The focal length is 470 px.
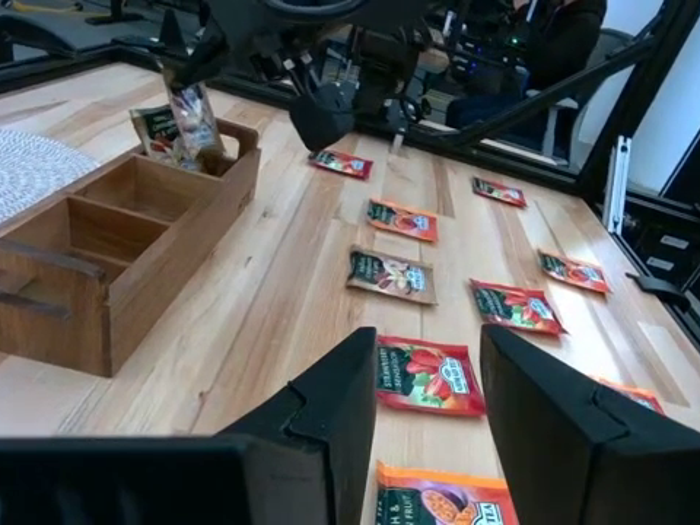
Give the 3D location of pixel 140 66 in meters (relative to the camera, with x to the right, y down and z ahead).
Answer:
(-0.302, -0.284, 0.711)

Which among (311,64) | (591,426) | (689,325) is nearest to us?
(591,426)

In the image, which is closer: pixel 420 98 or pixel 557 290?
pixel 557 290

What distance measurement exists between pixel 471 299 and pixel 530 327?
0.174ft

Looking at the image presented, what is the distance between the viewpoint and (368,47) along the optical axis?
0.638 m

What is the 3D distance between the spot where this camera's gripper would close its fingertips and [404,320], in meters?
0.248

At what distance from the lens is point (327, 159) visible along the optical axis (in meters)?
0.582

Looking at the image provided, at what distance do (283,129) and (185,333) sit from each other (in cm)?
41.1

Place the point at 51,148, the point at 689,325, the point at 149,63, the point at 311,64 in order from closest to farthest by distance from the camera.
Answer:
the point at 311,64 < the point at 51,148 < the point at 689,325 < the point at 149,63

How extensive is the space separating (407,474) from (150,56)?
2.299ft

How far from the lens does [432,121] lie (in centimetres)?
78.7

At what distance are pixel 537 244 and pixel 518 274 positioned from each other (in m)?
0.096

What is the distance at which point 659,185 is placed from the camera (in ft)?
8.844

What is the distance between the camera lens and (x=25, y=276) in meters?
0.235

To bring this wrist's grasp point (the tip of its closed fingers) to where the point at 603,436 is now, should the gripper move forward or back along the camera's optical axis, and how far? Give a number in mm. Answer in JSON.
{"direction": "back", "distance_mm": 52}

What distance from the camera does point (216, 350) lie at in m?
0.287

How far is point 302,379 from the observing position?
0.258 feet

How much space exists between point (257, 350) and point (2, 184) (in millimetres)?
236

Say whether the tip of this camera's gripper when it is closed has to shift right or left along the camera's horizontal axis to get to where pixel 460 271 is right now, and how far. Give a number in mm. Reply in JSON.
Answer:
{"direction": "right", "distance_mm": 84}

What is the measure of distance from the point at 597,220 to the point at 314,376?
27.29 inches

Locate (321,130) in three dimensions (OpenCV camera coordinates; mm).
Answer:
(-19, -93, 337)

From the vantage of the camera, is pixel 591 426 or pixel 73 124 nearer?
pixel 591 426

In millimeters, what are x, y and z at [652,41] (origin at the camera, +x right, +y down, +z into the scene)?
(427, -313, 632)

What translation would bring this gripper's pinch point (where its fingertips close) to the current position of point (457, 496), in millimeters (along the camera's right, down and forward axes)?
(36, 100, 128)

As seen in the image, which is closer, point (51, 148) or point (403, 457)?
point (403, 457)

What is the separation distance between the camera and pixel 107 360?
0.248 m

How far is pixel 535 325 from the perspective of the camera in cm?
38.0
